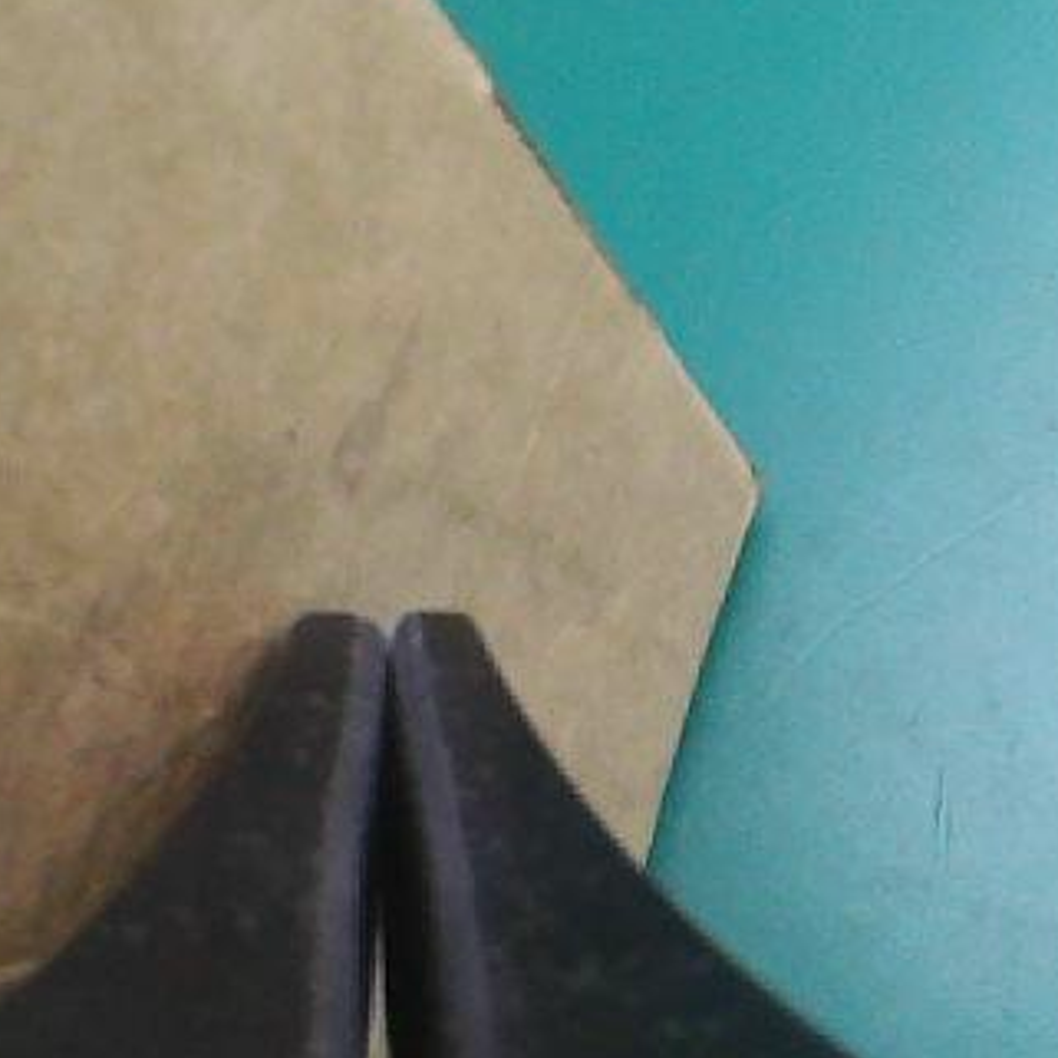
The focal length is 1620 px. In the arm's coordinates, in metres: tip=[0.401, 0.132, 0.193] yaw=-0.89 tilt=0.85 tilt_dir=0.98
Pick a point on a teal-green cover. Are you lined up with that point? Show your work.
Teal-green cover: at (1033, 80)
Where the gripper would land if lowered straight down: (637, 891)
Gap right in the image ≈ 0.069 m
Gap up in the image ≈ 0.120 m
Image right, in the arm's axes = (cos(yaw), sin(yaw)) = (cos(-0.89), sin(-0.89)) = (0.629, -0.777)
Image up, in the arm's axes = (-sin(yaw), cos(yaw)) = (0.777, 0.629)
Move = gap right · image right + gap up · image up = 0.069 · (0.629, -0.777) + 0.120 · (0.777, 0.629) = (0.137, 0.022) m
New position = tip + move = (0.401, 0.132) + (0.137, 0.022) = (0.538, 0.154) m
Distance to move = √(0.137² + 0.022²) = 0.139 m
Lined up (within 0.02 m)? 0.139 ≥ 0.02, so no
